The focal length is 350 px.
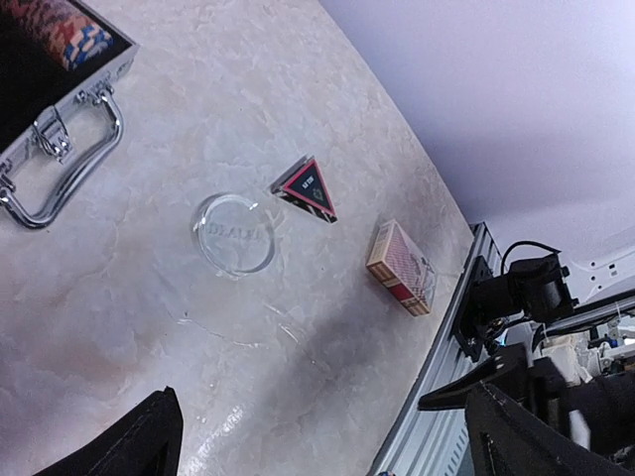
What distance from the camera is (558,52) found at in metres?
0.42

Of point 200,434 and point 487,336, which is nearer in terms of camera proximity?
point 200,434

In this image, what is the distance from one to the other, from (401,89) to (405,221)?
0.32m

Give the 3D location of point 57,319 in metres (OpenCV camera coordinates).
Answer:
(-0.144, 0.045, 0.152)

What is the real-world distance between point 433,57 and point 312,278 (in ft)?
1.60

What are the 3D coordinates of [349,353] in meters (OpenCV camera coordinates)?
(0.027, 0.099, 0.290)

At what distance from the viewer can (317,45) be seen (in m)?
0.45

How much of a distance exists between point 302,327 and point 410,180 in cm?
30.0

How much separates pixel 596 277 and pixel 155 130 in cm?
50.1

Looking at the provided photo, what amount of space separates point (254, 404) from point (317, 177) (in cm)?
20.7

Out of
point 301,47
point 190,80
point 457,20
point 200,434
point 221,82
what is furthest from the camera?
point 457,20

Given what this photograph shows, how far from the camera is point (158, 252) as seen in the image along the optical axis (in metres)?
0.21

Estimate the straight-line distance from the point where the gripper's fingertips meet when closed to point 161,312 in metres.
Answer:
0.14

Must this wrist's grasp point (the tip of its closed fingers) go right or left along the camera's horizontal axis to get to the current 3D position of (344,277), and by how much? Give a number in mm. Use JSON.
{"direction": "right", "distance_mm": 23}

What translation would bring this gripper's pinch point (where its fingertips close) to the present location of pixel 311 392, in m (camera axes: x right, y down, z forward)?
(-0.007, 0.066, 0.156)

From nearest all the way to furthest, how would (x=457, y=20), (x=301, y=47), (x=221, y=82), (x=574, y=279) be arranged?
(x=221, y=82)
(x=574, y=279)
(x=301, y=47)
(x=457, y=20)

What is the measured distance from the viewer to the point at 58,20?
0.16 m

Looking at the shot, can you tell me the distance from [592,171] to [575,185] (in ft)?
0.14

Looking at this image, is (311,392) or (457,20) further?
(457,20)

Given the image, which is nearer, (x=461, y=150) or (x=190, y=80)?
(x=190, y=80)

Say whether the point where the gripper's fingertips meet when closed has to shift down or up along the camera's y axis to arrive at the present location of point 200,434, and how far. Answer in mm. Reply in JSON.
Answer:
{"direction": "down", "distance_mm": 70}

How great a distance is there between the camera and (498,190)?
602mm

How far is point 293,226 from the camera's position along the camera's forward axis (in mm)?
298

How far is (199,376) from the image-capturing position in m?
0.20

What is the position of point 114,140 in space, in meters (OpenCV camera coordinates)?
(-0.137, -0.066, 0.201)

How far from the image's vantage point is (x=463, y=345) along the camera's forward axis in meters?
0.42

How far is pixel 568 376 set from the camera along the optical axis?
2.035ft
